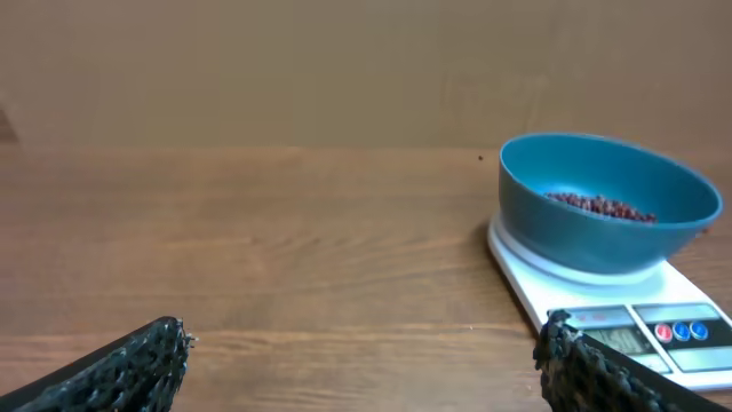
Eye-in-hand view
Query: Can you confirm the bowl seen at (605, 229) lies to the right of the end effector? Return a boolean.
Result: true
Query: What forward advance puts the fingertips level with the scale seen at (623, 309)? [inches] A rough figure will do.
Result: Looks like 6in.
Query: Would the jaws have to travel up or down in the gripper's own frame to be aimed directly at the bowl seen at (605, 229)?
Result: The gripper should go down.
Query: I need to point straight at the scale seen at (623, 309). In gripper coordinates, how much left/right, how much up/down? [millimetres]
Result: You'd move 205mm to the right and 130mm down.
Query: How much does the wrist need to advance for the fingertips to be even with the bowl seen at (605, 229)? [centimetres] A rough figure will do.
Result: 16cm more.
